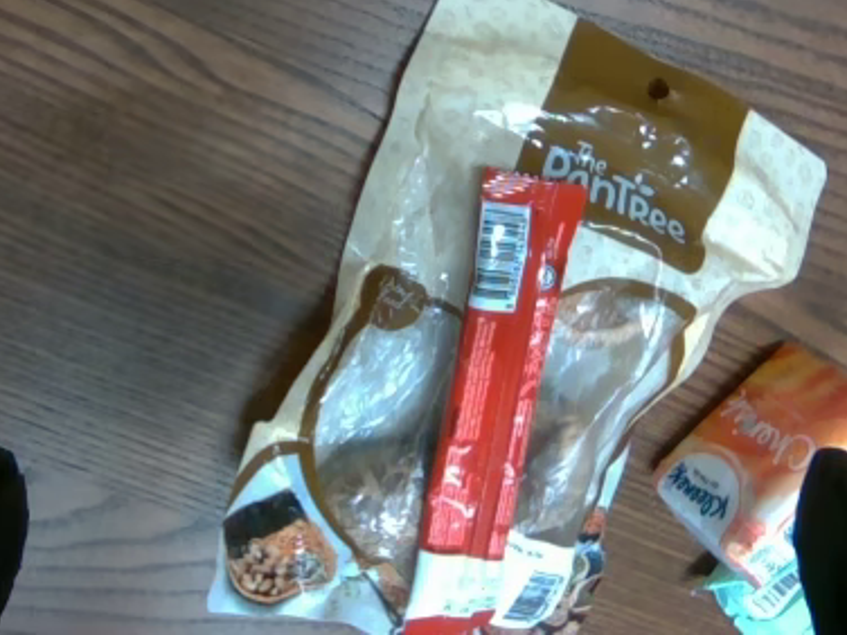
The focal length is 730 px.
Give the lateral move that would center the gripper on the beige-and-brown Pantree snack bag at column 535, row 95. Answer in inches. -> Around 1.7 inches to the right.
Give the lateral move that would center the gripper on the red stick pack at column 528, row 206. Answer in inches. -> Around 1.5 inches to the right.
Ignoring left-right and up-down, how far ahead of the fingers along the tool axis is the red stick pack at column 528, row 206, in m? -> About 0.131 meters along the axis.
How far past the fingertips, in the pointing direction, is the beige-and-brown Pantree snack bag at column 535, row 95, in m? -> Something like 0.155 meters.
